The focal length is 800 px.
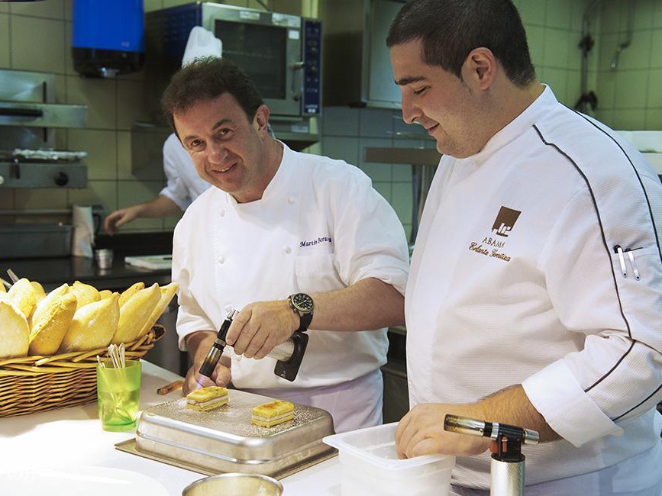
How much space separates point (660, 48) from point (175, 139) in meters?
3.25

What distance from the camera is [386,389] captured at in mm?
2771

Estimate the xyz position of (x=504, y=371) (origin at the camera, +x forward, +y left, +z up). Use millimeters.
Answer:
(1347, -292, -208)

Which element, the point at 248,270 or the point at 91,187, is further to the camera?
the point at 91,187

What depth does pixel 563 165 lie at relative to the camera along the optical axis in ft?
4.25

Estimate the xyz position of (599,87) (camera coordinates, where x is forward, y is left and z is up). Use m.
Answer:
(5.57, -1.87, 1.12)

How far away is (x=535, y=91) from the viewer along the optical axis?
1418 millimetres

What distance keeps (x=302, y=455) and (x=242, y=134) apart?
32.8 inches

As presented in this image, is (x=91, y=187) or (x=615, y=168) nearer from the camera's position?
(x=615, y=168)

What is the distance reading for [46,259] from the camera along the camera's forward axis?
363 centimetres

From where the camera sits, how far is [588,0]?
18.1ft

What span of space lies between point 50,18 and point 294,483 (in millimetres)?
3101

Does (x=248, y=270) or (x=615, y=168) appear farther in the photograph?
(x=248, y=270)

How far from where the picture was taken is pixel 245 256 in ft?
6.41

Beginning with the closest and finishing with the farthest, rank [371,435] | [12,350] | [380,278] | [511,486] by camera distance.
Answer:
[511,486]
[371,435]
[12,350]
[380,278]

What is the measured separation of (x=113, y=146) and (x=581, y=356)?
10.5 ft

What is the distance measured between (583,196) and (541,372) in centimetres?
28

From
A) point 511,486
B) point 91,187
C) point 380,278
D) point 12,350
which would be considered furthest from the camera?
point 91,187

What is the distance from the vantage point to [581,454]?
135 cm

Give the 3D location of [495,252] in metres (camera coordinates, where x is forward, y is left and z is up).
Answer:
(1.33, -0.27, -0.01)

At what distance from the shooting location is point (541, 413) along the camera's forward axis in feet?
3.93

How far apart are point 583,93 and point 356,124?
1.83 m

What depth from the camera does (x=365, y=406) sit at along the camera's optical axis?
6.45 feet
